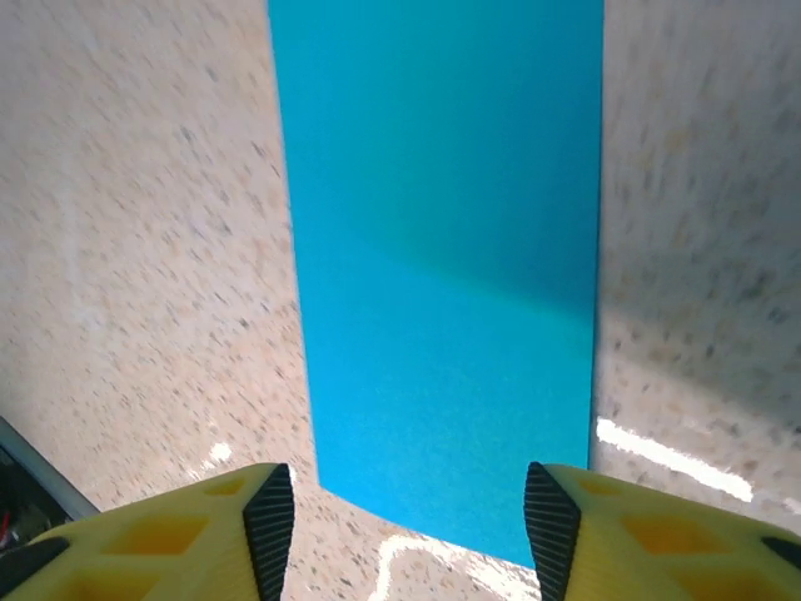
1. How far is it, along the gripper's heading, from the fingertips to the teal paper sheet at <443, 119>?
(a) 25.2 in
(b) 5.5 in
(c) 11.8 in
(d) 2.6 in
d
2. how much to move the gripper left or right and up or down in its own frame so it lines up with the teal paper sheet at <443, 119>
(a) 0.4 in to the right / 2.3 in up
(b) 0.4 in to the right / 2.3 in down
a
